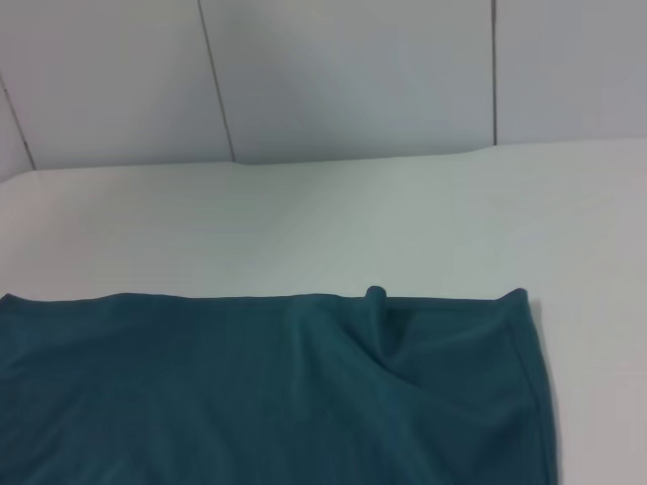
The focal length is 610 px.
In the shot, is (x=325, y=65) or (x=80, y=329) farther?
(x=325, y=65)

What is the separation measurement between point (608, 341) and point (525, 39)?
448 mm

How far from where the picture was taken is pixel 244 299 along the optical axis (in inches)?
21.86

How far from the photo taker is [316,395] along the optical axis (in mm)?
423

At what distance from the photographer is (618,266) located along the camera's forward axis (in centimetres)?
51.8

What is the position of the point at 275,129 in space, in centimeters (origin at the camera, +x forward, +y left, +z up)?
(89.0, 7.8, 16.8)

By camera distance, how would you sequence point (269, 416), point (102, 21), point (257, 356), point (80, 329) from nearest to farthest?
point (269, 416) → point (257, 356) → point (80, 329) → point (102, 21)

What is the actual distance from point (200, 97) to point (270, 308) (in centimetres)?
47.6

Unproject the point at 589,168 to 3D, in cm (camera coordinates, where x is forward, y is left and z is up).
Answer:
(71.2, -30.0, 8.9)

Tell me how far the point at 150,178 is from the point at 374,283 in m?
0.51

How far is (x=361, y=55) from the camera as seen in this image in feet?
2.64

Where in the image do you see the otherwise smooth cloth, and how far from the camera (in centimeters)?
(274, 394), 43.1 centimeters

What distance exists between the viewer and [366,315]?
0.48 metres

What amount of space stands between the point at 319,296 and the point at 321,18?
0.43m

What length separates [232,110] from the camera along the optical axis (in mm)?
896

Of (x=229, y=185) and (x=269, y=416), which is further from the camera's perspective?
(x=229, y=185)

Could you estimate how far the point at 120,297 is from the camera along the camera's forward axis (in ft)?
1.92

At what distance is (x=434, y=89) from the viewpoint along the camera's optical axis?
0.80 m
